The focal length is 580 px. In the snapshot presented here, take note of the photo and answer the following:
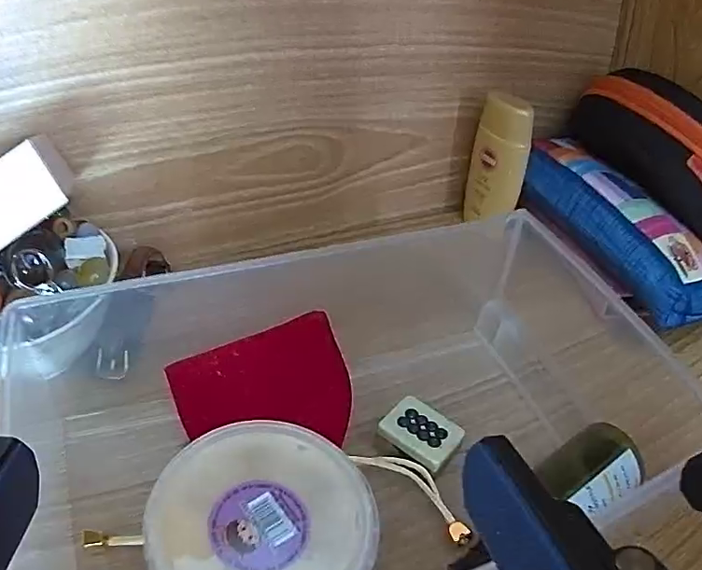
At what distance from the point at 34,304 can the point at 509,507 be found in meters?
0.20

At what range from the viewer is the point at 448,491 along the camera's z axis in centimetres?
24.7

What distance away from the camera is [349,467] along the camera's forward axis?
0.17 m

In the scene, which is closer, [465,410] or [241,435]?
[241,435]

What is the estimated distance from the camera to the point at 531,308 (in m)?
0.30

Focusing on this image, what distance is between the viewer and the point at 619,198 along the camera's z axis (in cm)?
34.9

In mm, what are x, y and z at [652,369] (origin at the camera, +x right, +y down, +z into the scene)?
(132, 36, 222)

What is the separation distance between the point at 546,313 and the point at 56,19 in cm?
29.4

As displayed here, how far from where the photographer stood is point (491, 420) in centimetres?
28.2

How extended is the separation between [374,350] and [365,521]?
0.15 m

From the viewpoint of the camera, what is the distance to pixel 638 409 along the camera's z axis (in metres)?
0.23

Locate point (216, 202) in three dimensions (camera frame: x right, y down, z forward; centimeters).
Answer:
(-8.3, -5.1, 34.7)

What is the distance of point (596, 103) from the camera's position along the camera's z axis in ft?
1.27

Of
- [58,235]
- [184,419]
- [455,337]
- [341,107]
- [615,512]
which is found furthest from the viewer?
[341,107]

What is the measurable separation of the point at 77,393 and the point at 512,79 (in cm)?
36.2

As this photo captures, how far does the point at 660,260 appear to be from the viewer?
312 mm

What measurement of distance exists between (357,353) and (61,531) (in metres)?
0.17

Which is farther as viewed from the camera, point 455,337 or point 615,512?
point 455,337

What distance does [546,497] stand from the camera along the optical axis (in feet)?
0.30

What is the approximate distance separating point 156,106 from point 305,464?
220 mm

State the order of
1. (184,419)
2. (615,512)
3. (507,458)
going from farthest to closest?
(184,419), (615,512), (507,458)

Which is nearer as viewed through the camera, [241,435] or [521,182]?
[241,435]

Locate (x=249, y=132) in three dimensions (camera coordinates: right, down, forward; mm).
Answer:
(-59, -92, 331)
